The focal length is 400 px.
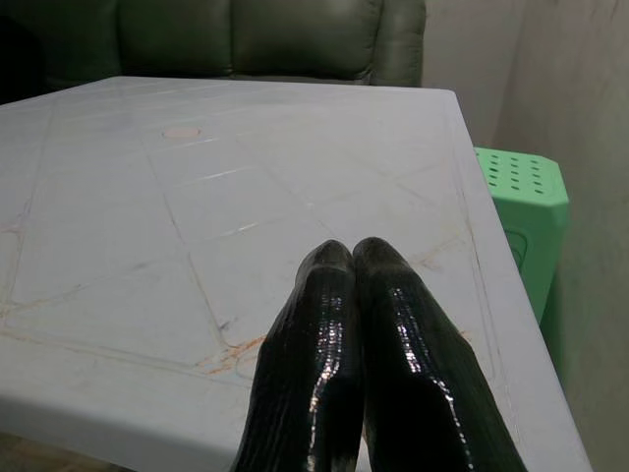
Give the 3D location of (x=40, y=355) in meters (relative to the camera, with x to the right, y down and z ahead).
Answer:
(-0.142, 0.064, 0.205)

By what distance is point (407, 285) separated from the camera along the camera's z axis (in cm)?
7.1

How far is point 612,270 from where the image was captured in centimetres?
69.7

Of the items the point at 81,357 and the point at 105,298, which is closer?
the point at 81,357

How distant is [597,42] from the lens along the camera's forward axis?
868mm

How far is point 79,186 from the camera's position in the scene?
0.385 metres

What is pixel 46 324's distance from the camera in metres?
0.224

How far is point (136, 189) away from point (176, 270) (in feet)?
0.504

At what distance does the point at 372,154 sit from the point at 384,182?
0.263 feet

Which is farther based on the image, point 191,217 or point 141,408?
point 191,217

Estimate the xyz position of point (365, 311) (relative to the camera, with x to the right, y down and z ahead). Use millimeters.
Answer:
(9, 14, 72)

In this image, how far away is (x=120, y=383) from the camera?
0.190 meters

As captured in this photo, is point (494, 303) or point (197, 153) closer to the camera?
point (494, 303)

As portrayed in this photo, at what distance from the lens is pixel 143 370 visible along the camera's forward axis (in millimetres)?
197

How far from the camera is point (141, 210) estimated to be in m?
0.341

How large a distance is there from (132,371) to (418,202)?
261 millimetres

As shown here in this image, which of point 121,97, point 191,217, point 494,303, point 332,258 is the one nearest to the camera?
point 332,258

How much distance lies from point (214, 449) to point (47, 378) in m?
0.096

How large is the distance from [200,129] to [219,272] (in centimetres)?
34.3

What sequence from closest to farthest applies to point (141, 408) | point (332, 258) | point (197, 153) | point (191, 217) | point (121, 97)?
point (332, 258) → point (141, 408) → point (191, 217) → point (197, 153) → point (121, 97)

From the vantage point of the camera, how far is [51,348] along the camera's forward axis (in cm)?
20.9

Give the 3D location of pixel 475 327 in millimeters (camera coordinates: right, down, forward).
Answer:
(89, 54, 223)

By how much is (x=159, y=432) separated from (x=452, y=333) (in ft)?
0.498
